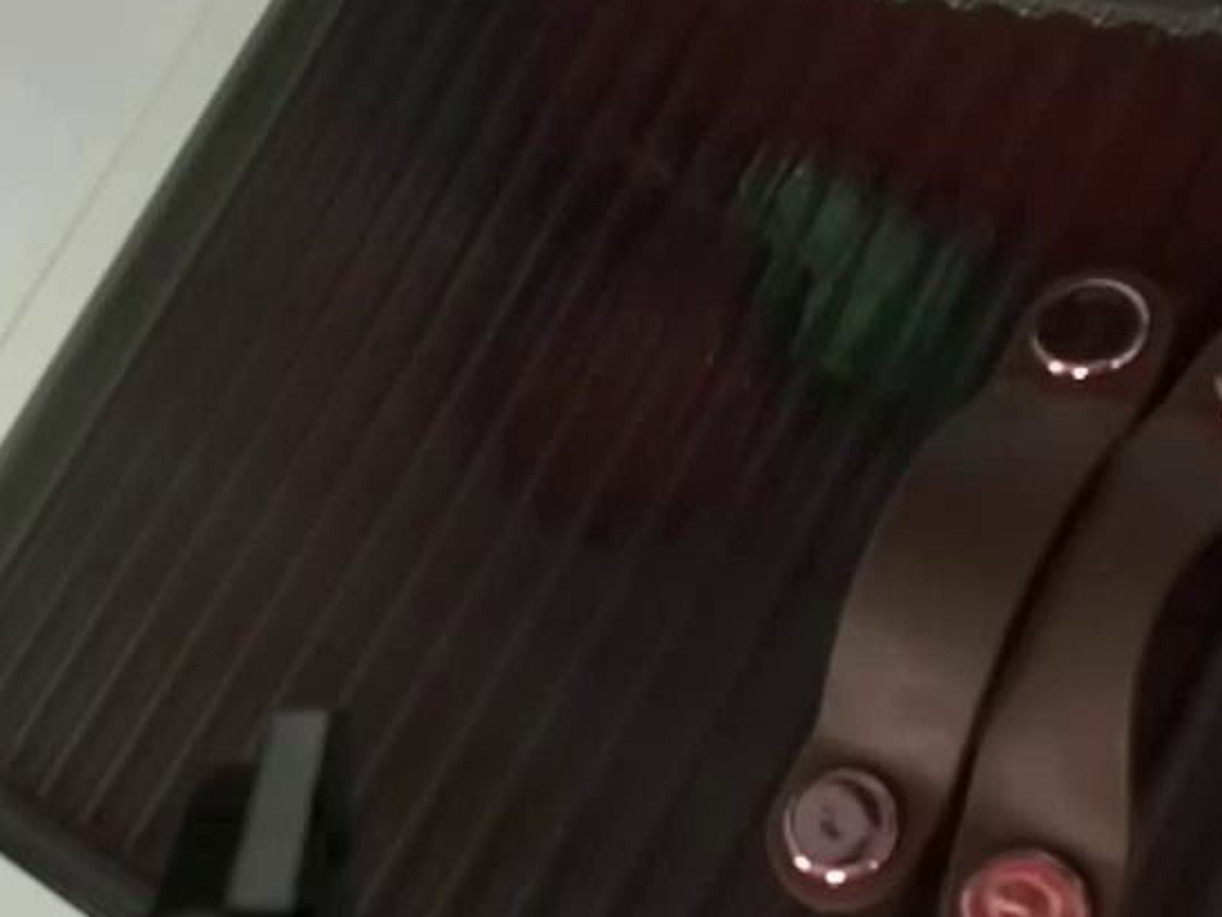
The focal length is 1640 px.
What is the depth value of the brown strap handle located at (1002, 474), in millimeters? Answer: About 210 mm.
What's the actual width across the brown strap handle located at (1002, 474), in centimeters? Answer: Looks like 2.1 cm.
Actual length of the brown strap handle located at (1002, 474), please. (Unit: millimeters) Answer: I'd guess 95 mm.
